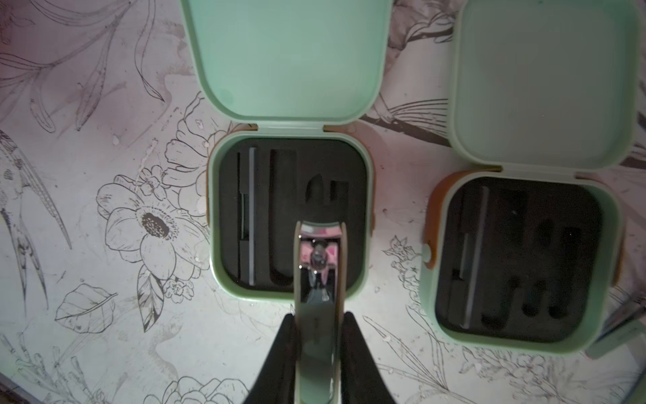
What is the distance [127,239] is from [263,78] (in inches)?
6.20

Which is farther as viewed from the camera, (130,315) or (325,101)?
(130,315)

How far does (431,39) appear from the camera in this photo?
5.91 inches

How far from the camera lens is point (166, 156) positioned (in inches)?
6.68

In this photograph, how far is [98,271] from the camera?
0.593 feet

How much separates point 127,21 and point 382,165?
208 mm

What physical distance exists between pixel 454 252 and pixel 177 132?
0.21 meters

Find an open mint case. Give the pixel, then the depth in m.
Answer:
[290, 59], 0.129 m

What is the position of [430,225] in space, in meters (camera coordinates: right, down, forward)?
(0.076, 0.018, 0.153)

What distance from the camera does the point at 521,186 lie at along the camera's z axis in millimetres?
143

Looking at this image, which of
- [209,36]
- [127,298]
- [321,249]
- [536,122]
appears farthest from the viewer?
[127,298]

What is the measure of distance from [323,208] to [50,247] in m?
0.22

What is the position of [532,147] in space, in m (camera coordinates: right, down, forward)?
(0.144, -0.031, 0.151)

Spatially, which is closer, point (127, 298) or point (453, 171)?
point (453, 171)

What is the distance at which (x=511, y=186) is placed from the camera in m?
0.14

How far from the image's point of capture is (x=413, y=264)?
165mm

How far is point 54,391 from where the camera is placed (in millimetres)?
192

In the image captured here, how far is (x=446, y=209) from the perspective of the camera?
0.14 metres
